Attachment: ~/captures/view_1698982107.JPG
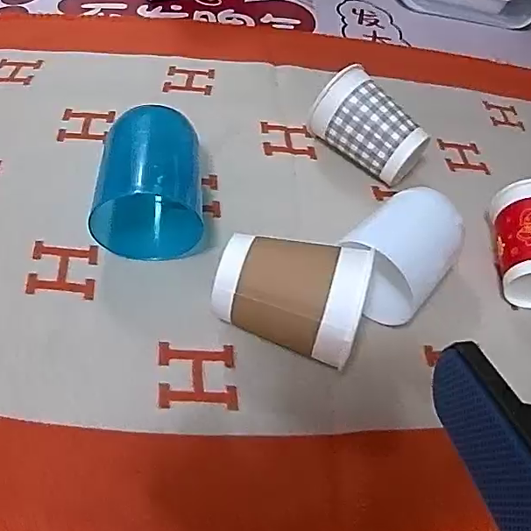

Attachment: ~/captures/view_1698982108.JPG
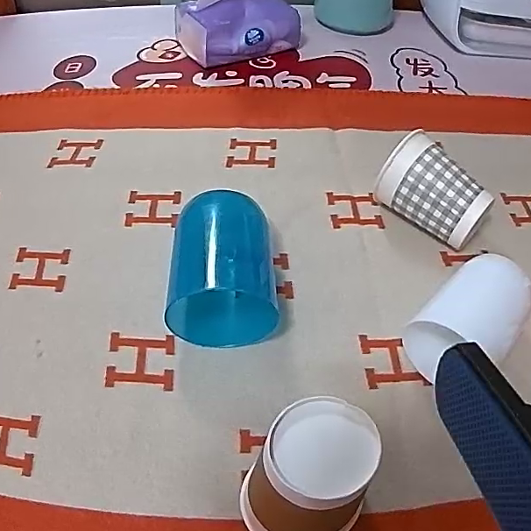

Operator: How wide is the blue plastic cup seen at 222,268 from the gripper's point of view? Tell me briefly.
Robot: Maybe 2.7 inches.
